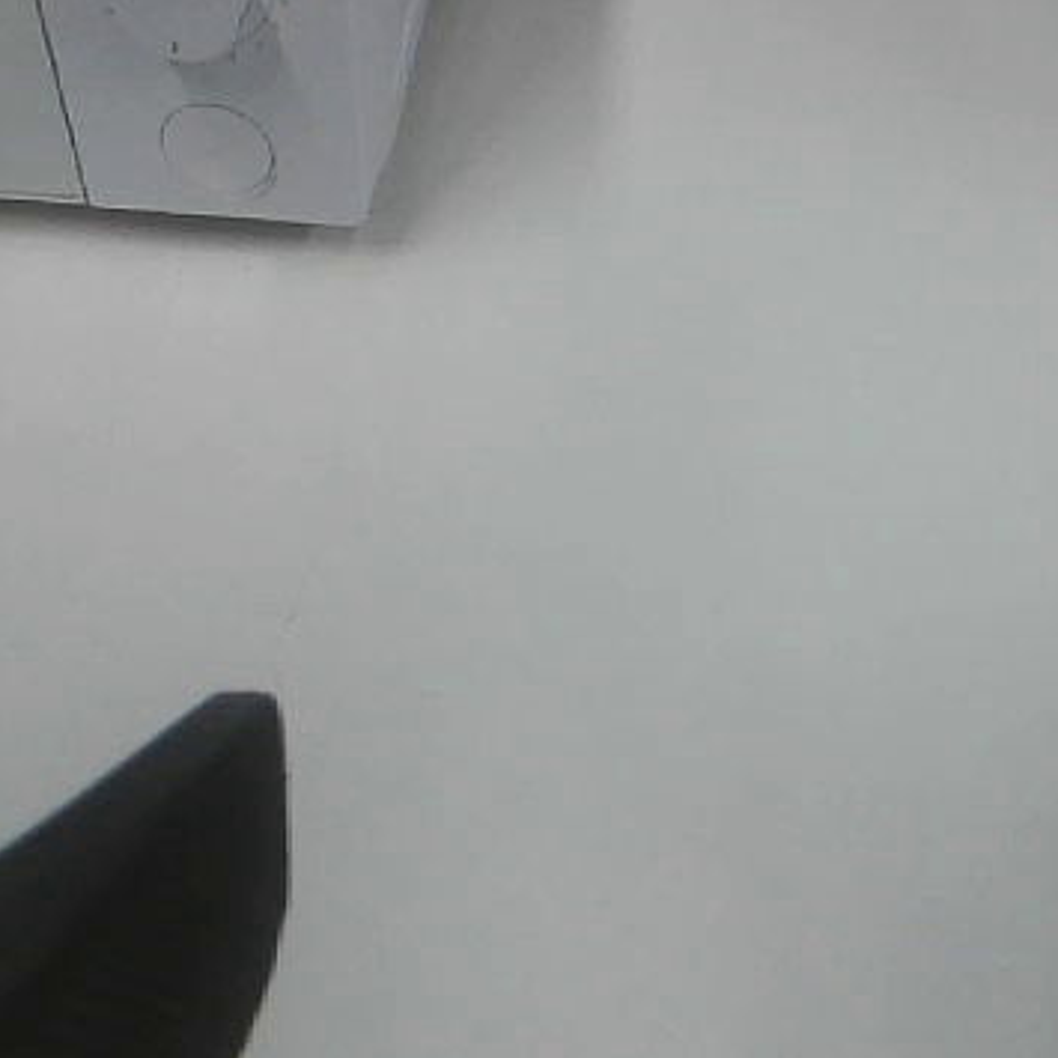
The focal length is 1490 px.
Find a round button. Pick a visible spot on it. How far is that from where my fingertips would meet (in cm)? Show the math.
Where the fingertips would meet: at (770, 920), depth ≈ 11.6 cm
Round button: at (219, 150), depth ≈ 48.5 cm
Forward = object depth - fingertip depth = 48.5 - 11.6 = 36.9 cm
Right of the fingertips ≈ -16.3 cm
Down from the fingertips ≈ -12.5 cm
Total distance = √(forward² + right² + down²) = √(36.9² + (-16.3)² + (-12.5)²) = 42.2 cm
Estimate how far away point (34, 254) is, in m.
0.507
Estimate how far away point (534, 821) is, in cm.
38.2
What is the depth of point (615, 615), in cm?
42.6
